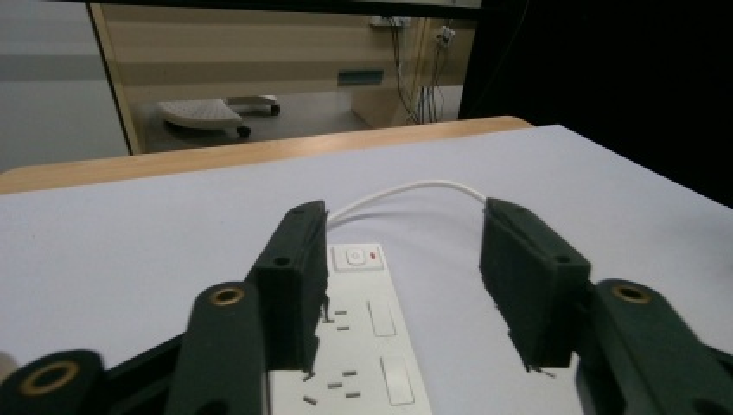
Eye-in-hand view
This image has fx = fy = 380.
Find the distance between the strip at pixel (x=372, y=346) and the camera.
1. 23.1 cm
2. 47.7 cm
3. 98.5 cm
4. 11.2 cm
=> 1
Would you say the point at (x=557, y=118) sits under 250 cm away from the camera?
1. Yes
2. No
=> 1
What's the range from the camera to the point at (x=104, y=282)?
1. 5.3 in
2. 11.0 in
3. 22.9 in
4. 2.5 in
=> 2
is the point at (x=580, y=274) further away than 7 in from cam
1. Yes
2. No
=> 2
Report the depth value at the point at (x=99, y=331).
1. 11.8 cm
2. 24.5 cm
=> 2
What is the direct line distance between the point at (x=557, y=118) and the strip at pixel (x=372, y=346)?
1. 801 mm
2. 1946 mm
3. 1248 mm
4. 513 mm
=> 3
